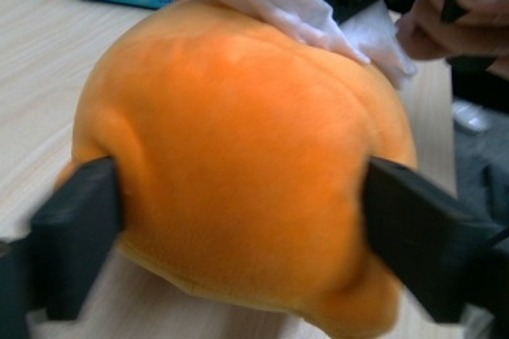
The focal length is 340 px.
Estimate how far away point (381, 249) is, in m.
0.079
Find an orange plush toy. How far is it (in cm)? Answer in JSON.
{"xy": [237, 160], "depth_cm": 7.5}
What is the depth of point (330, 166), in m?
0.076
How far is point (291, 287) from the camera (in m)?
0.077
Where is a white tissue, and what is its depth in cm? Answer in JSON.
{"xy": [299, 6], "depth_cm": 9.6}
